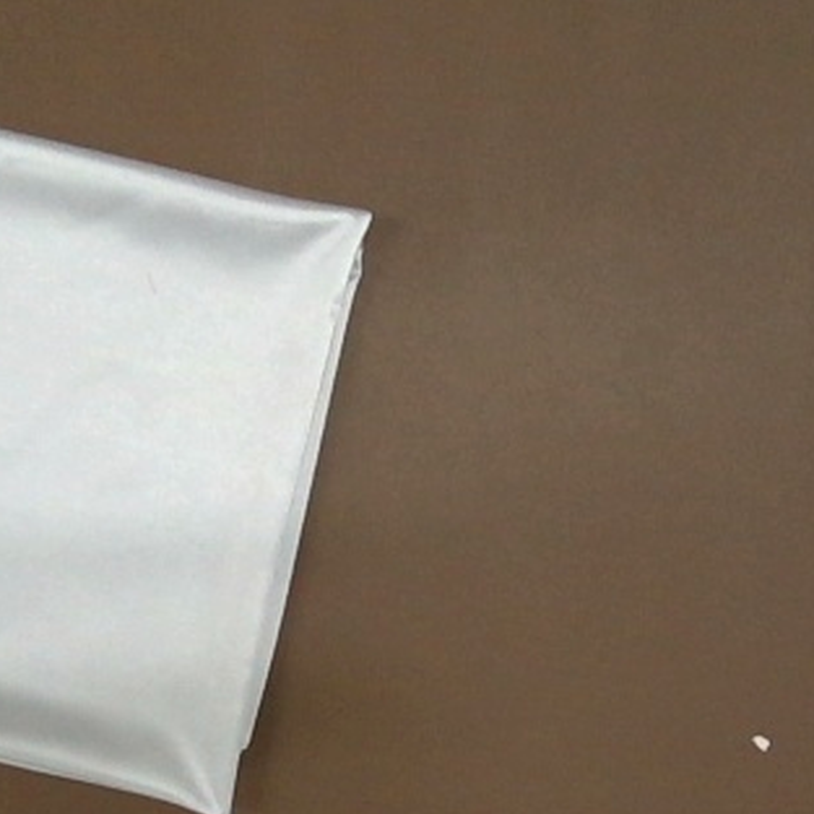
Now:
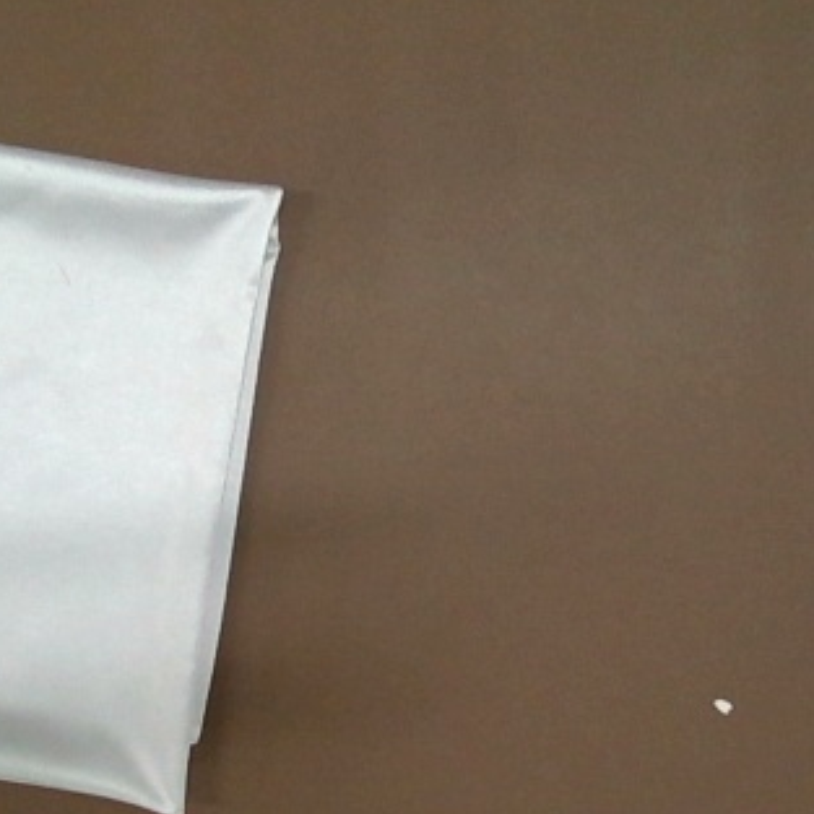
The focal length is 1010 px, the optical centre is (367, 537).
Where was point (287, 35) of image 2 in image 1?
[383, 67]
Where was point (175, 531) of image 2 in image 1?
[241, 539]
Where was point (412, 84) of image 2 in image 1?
[500, 122]
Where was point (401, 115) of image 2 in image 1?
[488, 151]
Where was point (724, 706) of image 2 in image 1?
[762, 742]
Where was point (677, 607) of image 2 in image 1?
[722, 642]
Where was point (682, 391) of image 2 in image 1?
[740, 433]
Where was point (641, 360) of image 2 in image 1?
[702, 401]
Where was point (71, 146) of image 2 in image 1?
[166, 159]
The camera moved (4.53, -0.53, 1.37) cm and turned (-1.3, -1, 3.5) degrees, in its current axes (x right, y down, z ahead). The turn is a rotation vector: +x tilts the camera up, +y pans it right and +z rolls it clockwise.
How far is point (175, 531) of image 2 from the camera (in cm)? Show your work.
Match in image 1: (241, 539)
Lens distortion: small
Without the rotation = (241, 539) rotated by (1.3, 1, -3.5) degrees = (258, 523)
Disparity in x = 258 - 175 = 83 px
Pixels from centre = 258 - 367 = -109 px
Depth = (focal length × move right - pixels from centre × move ahead) / disparity = (1010 × 4.53 - (-109) × 1.37) / 83 = (4575.3 - (-149.33)) / 83 = 4724.63 / 83 = 56.9 cm
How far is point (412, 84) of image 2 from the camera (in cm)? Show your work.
Match in image 1: (500, 122)
Lens distortion: small
Without the rotation = (500, 122) rotated by (1.3, 1, -3.5) degrees = (493, 86)
Disparity in x = 493 - 412 = 81 px
Pixels from centre = 493 - 367 = 126 px
Depth = (focal length × move right - pixels from centre × move ahead) / disparity = (1010 × 4.53 - 126 × 1.37) / 81 = (4575.3 - 172.62) / 81 = 4402.68 / 81 = 54.4 cm
